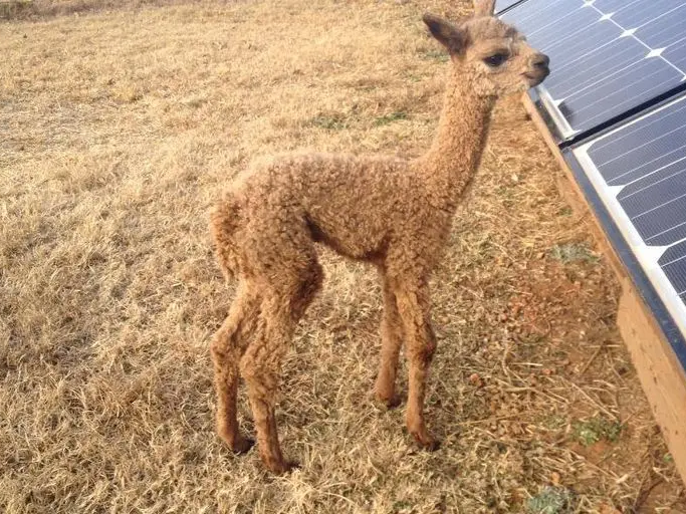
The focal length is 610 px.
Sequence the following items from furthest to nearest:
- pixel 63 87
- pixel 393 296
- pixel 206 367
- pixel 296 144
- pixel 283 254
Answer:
pixel 63 87
pixel 296 144
pixel 206 367
pixel 393 296
pixel 283 254

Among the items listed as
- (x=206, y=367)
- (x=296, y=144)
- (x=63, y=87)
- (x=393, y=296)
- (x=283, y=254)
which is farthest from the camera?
(x=63, y=87)

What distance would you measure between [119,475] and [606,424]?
2.72 metres

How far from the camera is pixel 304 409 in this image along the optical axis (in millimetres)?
3719

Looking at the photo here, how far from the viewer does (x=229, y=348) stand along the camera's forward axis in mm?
3210

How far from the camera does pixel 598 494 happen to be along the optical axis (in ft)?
10.1

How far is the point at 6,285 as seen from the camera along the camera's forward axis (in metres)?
4.86

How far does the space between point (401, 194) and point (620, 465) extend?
6.08ft

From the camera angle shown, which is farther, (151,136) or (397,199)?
(151,136)

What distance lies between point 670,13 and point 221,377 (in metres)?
5.17

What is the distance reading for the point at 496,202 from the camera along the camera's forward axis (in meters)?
5.77

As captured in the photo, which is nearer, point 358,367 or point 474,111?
point 474,111

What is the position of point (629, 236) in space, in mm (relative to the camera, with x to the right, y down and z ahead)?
(1616, -116, 3456)

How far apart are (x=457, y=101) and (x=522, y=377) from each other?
180cm

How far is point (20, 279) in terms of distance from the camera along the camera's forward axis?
491 centimetres

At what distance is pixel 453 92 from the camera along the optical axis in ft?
10.3

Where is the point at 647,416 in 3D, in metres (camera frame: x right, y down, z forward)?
(1.73, 0.91, 3.49)

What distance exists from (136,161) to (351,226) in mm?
4880

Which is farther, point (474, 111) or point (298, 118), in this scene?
point (298, 118)

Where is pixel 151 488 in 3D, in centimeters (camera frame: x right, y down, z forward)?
(-102, 123, 324)

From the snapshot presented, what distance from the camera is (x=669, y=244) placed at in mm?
3234

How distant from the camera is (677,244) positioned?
3.19 meters

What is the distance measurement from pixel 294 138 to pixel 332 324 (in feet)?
11.4
